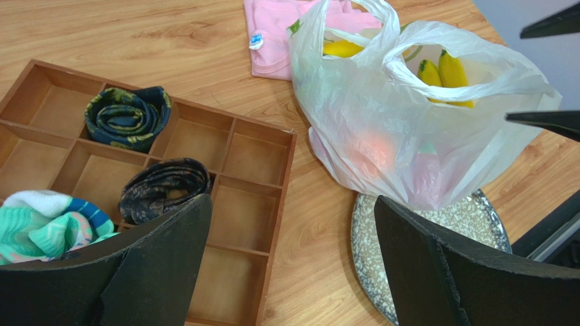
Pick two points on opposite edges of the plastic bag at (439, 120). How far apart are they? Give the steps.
Physical size ≈ 31.8 cm
Edge pixels: (291, 66), (521, 151)
Size in pixels = sqrt((521 - 291)^2 + (151 - 66)^2) = 245 px
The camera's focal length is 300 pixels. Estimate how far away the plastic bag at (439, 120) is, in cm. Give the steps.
Distance from the camera = focal length * physical size / size in pixels = 300 * 31.8 / 245 = 38.9 cm
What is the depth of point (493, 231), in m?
0.474
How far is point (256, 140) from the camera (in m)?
0.442
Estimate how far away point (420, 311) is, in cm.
9.5
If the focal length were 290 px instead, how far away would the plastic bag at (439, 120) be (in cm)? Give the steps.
Distance from the camera = focal length * physical size / size in pixels = 290 * 31.8 / 245 = 37.6 cm
